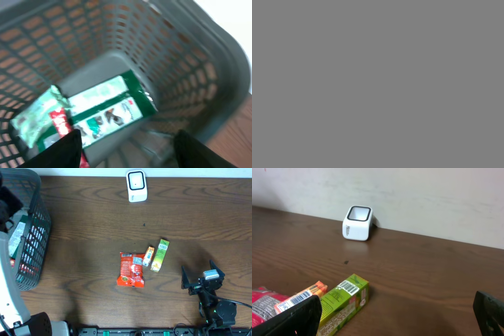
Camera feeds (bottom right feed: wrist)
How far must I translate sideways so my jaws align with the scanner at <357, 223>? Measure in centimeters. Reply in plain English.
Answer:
Probably 11.8 centimeters left.
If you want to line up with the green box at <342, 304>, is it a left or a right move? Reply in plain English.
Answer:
Pretty sure it's left.
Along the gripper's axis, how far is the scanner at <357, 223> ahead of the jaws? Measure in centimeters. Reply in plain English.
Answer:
Estimated 39.6 centimeters.
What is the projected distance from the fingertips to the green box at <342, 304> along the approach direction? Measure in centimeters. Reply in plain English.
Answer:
Close to 9.4 centimeters.
